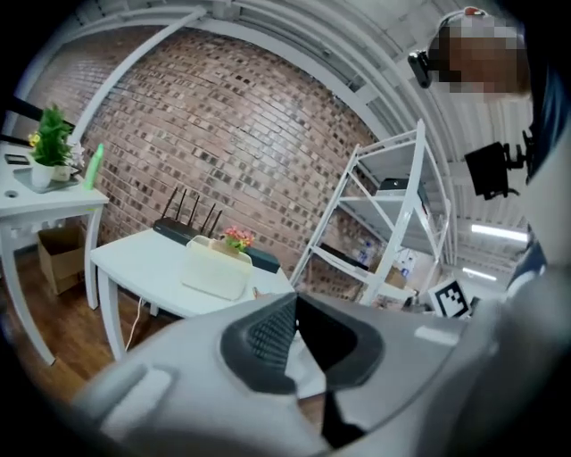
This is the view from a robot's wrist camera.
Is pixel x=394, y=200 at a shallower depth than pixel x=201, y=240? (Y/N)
N
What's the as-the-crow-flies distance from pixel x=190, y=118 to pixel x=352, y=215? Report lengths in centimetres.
Somewhere around 139.8 cm.
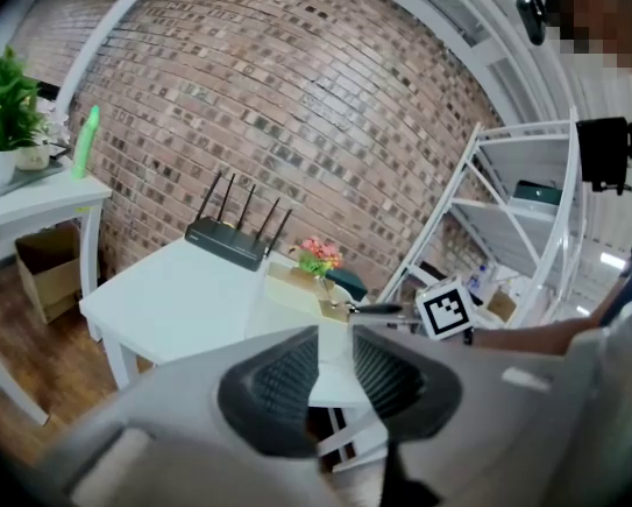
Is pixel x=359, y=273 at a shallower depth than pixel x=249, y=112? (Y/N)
N
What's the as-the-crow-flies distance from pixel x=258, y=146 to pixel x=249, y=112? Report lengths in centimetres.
Somewhere around 14.9 cm.
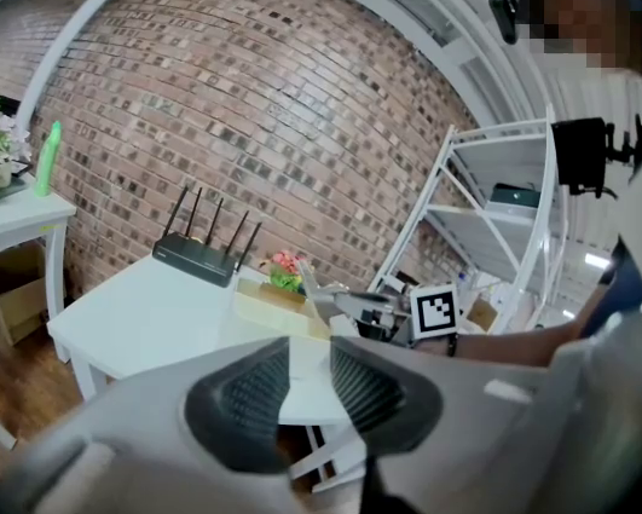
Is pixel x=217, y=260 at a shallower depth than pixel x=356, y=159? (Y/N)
Y
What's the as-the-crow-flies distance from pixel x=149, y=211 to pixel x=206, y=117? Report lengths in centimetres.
Somewhere around 43.8 cm.
